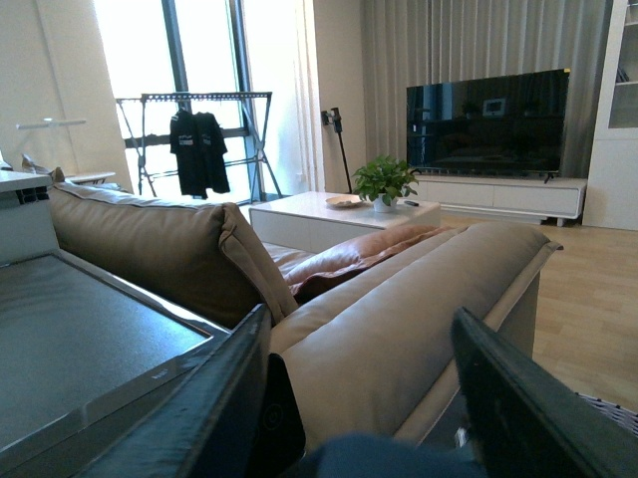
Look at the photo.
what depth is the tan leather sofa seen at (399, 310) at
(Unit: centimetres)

approx. 65.0 centimetres

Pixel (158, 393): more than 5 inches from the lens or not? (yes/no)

yes

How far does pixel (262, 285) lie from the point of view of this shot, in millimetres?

approx. 720 millimetres

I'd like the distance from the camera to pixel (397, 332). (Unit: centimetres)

approx. 59.9 centimetres

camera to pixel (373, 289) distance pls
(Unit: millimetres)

approx. 772 millimetres

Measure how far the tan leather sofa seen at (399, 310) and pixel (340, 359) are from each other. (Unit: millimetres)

approx. 165 millimetres

